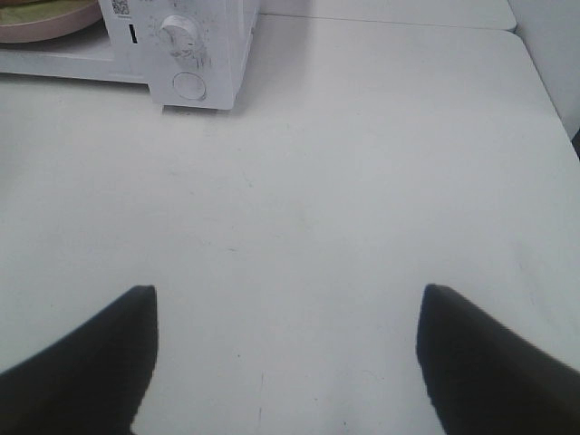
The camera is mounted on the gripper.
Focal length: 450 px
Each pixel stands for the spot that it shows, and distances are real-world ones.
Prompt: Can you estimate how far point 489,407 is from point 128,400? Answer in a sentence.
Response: The distance of point 128,400 from point 489,407 is about 7.4 centimeters.

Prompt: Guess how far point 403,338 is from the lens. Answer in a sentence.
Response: From the lens, point 403,338 is about 37.0 centimeters away.

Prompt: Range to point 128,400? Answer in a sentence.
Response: Point 128,400 has a depth from the camera of 9.9 centimeters.

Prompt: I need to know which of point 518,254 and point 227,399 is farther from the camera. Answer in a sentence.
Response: Between point 518,254 and point 227,399, the one lying at greater depth is point 518,254.

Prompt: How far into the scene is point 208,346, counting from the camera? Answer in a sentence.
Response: Relative to the camera, point 208,346 sits at a depth of 36.0 centimeters.

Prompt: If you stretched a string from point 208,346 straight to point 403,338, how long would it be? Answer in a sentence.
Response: As the crow flies, point 208,346 to point 403,338 is 15.7 centimeters.

